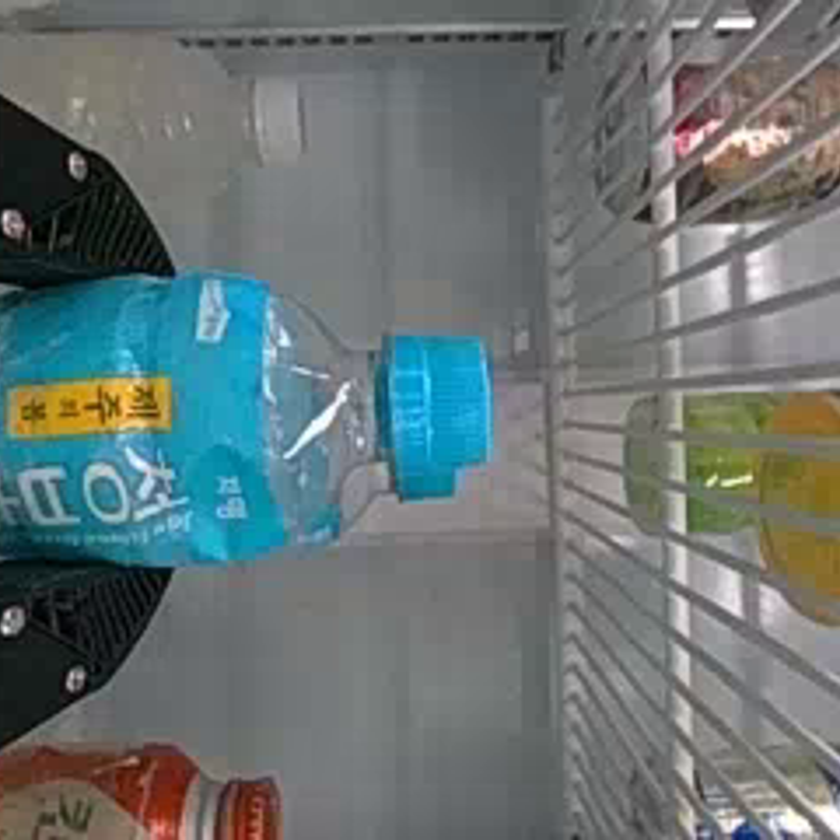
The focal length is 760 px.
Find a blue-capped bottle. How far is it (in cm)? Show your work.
Position in the image: (89, 421)
Edges: (135, 279), (142, 566)
Apparent size = sqrt((142 - 135)**2 + (566 - 279)**2) = 287 px
Physical size ~ 6.0 cm
Distance = focal length * physical size / apparent size = 760 * 6.0 / 287 = 15.9 cm
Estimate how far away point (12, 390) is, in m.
0.148
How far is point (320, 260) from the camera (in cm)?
43.8
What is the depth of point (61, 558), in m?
0.162
